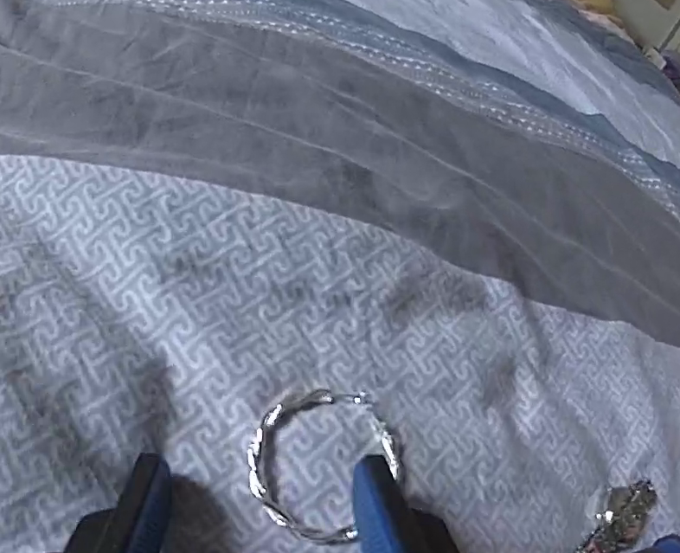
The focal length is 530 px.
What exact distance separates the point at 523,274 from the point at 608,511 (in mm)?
97

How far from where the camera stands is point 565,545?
0.145 m

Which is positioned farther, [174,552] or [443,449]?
[443,449]

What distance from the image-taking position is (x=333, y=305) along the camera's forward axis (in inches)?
6.13

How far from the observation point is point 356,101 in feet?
0.795

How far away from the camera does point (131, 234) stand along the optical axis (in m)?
0.142

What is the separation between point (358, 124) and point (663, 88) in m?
0.872

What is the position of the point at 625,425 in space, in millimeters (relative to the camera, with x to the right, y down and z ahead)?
(117, 56, 186)

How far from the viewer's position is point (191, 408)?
0.121m

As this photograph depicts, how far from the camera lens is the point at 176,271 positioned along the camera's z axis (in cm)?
14.1

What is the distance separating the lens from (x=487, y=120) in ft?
0.990

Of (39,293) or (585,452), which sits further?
(585,452)

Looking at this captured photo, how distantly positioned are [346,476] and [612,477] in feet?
0.371

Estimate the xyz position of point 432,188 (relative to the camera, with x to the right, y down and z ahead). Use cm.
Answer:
(3.7, -3.5, 20.9)

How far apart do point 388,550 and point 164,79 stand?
191mm

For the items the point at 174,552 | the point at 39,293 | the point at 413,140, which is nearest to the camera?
the point at 174,552

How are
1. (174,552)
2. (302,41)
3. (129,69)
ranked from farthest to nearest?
(302,41)
(129,69)
(174,552)

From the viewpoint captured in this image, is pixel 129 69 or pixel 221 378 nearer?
pixel 221 378

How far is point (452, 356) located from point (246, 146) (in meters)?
0.100

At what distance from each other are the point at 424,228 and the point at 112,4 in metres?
0.198

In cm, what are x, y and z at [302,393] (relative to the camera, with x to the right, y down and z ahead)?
(-1.0, 3.0, 13.6)

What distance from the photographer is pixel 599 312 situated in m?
0.218

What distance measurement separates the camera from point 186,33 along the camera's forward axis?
23.3 centimetres
